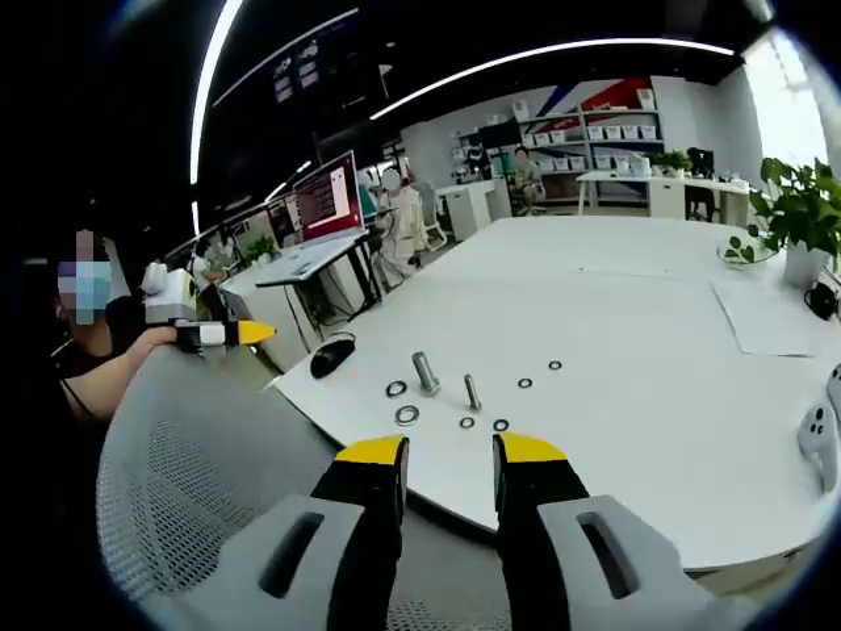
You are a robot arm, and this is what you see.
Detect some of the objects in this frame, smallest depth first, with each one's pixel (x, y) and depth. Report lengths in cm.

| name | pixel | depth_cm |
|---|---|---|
| metal washer | [406, 414] | 36.5 |
| metal bolt | [430, 385] | 38.3 |
| metal washer | [396, 388] | 42.1 |
| black computer mouse | [329, 356] | 51.3 |
| white storage bin | [595, 133] | 382.4 |
| white storage bin | [603, 162] | 400.4 |

